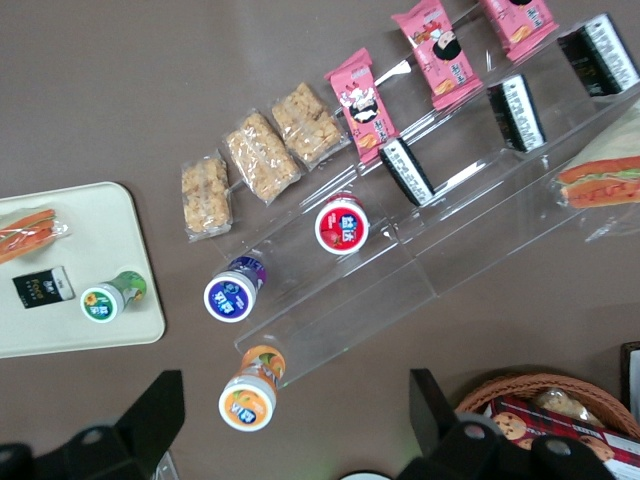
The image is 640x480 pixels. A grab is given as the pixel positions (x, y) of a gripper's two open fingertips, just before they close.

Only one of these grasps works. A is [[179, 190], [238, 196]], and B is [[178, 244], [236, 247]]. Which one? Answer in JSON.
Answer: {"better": "A", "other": "slips"}

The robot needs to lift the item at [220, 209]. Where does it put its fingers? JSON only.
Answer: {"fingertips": [[181, 202], [236, 191]]}

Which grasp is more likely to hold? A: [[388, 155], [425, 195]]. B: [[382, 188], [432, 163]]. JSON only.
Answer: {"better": "B", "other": "too_narrow"}

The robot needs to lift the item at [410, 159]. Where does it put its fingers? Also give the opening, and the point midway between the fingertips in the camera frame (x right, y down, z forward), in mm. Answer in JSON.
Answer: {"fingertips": [[385, 185], [425, 157]], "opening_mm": 52, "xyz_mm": [89, -76, 426]}

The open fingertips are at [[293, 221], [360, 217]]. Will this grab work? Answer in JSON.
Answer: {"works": false, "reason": "finger_hits_object"}

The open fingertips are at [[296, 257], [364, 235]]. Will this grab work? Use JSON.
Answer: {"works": false, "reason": "finger_hits_object"}

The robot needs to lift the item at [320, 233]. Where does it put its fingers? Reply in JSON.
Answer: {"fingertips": [[309, 214], [377, 231]]}

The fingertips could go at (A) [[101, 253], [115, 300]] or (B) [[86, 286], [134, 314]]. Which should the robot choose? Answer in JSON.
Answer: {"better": "B", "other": "finger_hits_object"}

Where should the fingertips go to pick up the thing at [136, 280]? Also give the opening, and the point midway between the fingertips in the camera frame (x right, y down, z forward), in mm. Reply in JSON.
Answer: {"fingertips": [[96, 276], [126, 318]], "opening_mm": 74, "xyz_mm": [-313, 84, 563]}

